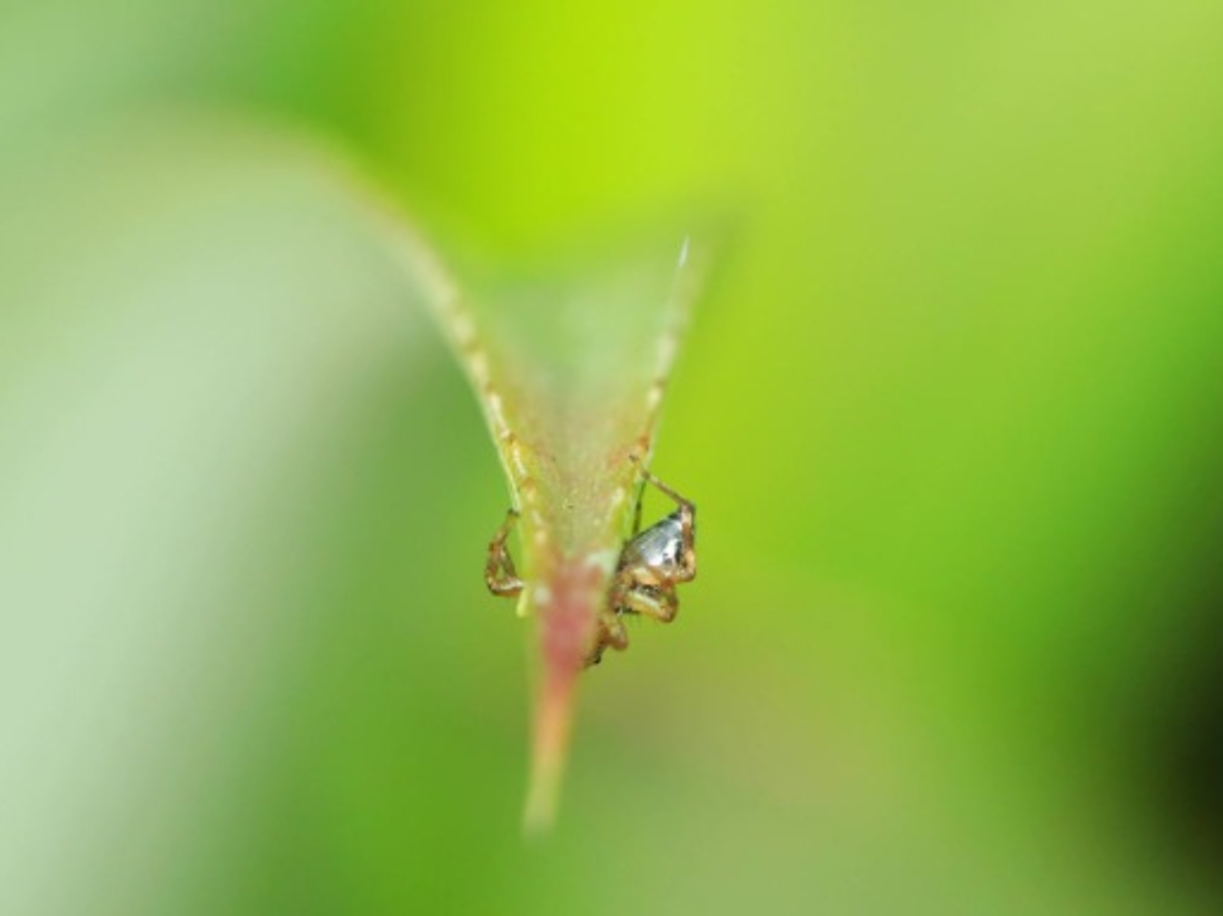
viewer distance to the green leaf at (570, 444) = 3 in.
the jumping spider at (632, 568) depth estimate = 3 in.
